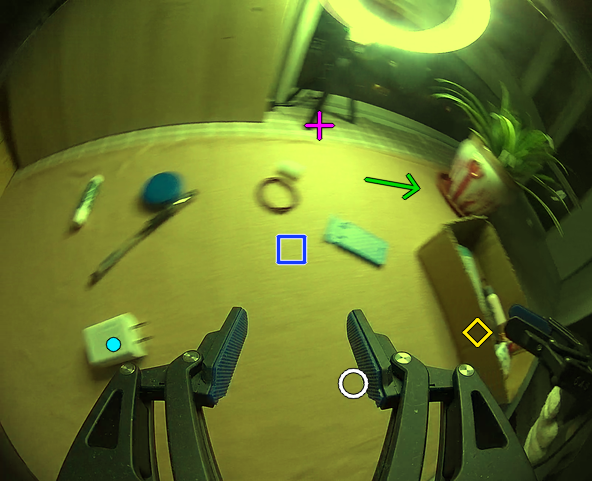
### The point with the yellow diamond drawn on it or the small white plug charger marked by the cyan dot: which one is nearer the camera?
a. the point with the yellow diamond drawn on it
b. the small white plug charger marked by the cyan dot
b

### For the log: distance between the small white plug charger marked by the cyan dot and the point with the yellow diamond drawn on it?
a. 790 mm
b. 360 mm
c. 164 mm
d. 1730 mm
b

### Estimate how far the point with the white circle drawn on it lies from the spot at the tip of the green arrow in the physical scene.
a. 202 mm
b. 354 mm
b

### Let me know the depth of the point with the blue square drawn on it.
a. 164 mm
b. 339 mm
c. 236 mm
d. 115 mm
c

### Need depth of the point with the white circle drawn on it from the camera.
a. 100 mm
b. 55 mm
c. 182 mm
c

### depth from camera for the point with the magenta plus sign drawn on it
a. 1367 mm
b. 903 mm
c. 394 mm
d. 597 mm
c

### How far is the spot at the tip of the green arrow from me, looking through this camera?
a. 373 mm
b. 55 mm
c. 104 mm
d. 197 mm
a

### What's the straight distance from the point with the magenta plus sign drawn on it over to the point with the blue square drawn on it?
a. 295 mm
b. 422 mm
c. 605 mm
a

